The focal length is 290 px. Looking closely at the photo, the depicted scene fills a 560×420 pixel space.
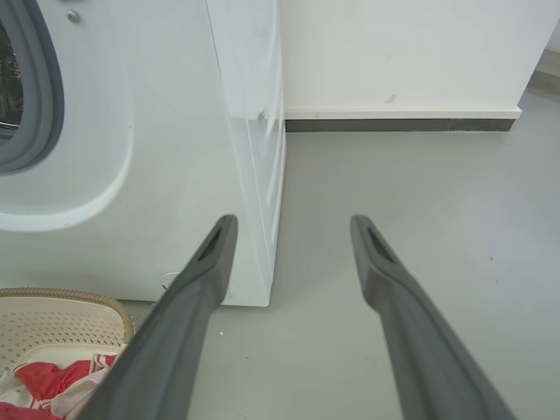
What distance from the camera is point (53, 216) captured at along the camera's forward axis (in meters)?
0.368

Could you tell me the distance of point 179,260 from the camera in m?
0.398

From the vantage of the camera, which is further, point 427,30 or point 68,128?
point 427,30

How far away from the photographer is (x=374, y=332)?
480 millimetres

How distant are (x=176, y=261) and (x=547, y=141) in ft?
3.456

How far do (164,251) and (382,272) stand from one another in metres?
0.354

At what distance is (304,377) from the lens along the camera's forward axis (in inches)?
17.41

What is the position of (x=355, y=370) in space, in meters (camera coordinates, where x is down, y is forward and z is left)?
(0.251, 0.443, -0.118)

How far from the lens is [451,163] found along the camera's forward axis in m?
0.763

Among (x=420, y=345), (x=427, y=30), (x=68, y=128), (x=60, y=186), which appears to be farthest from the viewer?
(x=427, y=30)

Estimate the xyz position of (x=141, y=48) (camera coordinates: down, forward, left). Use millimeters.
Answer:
(-111, 195, 95)

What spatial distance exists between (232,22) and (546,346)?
64.3 cm

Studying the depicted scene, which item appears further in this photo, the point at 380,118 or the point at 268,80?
the point at 380,118

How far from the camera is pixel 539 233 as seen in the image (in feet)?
1.943

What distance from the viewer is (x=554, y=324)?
462mm

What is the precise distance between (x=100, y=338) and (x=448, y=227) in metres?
0.705

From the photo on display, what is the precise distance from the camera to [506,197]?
0.668 meters
